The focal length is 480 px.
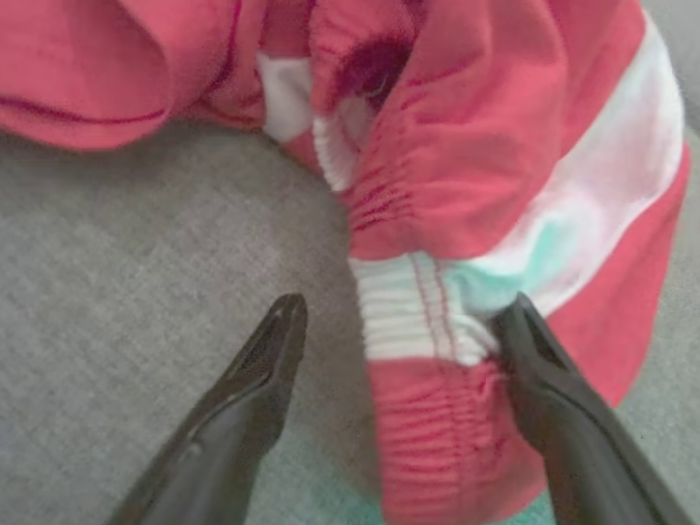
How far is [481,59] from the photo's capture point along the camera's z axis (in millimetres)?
81

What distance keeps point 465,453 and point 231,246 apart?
0.070 meters

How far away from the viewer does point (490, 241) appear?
8.5 centimetres

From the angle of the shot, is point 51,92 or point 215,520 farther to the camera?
point 51,92

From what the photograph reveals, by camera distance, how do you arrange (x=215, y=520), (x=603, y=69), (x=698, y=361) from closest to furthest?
(x=215, y=520)
(x=603, y=69)
(x=698, y=361)

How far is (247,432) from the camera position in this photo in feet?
0.246

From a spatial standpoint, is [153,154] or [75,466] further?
[153,154]

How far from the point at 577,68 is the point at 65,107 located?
0.110 metres

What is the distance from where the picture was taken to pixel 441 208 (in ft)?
0.267

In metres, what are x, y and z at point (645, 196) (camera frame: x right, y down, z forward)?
(0.074, -0.017, 0.114)

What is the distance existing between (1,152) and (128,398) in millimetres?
62

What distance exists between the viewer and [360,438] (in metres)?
0.107

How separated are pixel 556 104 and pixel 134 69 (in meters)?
0.088

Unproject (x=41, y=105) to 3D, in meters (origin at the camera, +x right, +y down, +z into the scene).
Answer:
(-0.062, -0.032, 0.100)

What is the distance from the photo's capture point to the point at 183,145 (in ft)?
0.411

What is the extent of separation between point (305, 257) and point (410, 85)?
0.051 metres

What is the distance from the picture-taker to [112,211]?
113 millimetres

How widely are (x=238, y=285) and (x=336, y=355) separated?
28mm

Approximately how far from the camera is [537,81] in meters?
0.083

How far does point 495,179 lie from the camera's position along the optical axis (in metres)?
0.083

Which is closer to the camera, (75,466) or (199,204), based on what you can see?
(75,466)

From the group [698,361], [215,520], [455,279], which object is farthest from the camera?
[698,361]

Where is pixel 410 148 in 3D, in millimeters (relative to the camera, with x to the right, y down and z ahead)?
(11, -20, 85)
